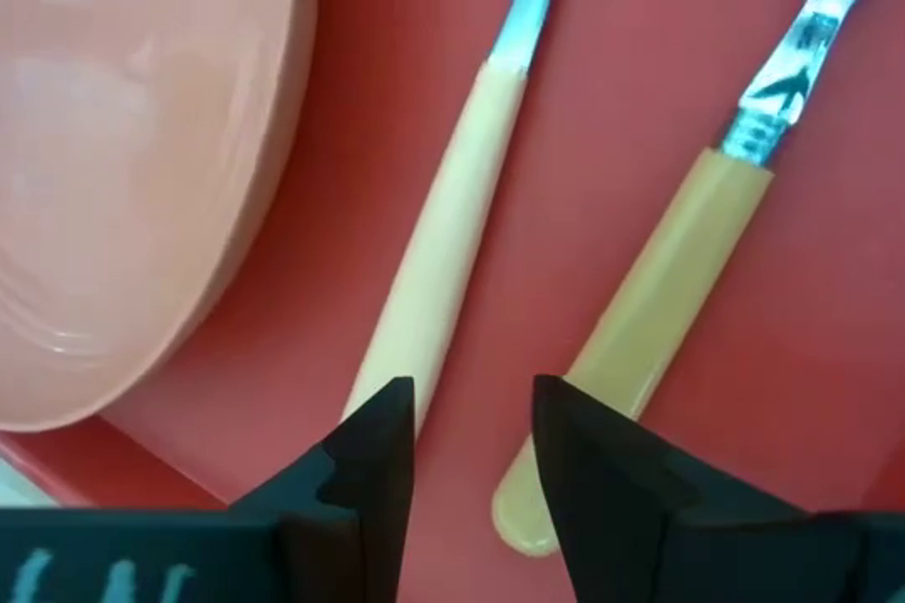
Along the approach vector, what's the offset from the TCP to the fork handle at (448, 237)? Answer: 2.2 centimetres or so.
